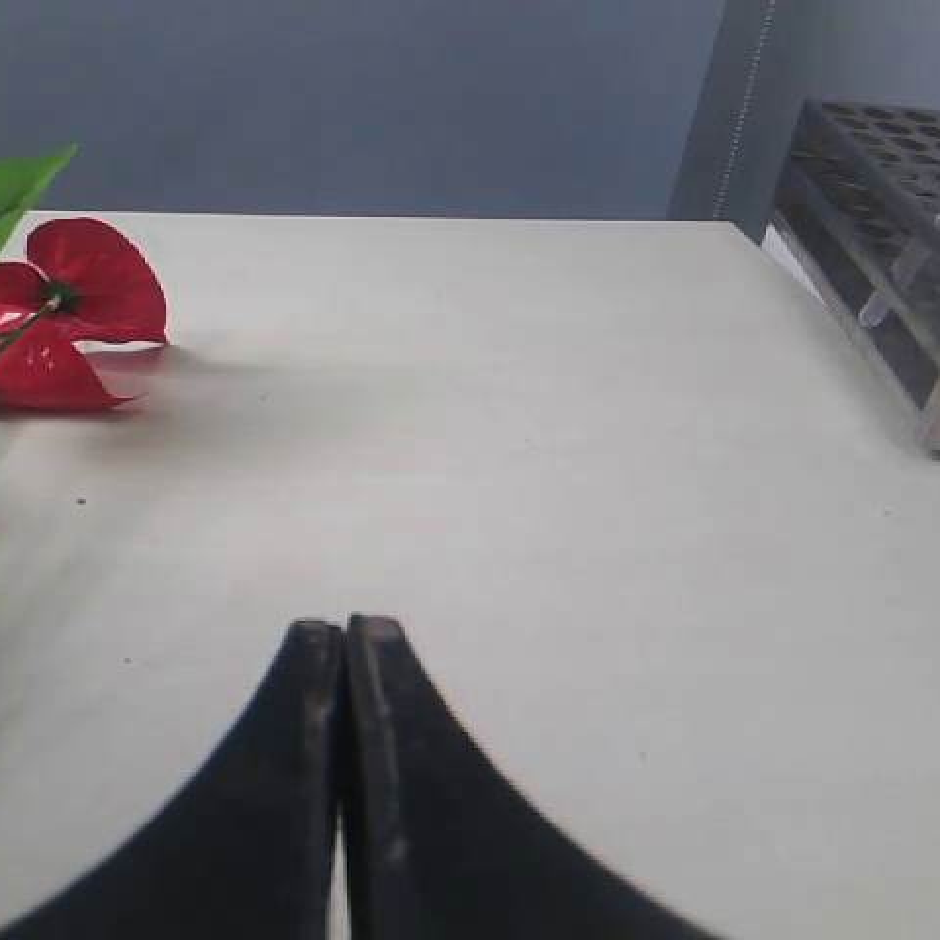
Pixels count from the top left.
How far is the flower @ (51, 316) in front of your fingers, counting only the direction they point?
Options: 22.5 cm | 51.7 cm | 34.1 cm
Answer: 34.1 cm
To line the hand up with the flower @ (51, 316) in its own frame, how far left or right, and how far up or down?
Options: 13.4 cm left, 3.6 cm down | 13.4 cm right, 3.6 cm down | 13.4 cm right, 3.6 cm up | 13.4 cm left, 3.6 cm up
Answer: 13.4 cm left, 3.6 cm down
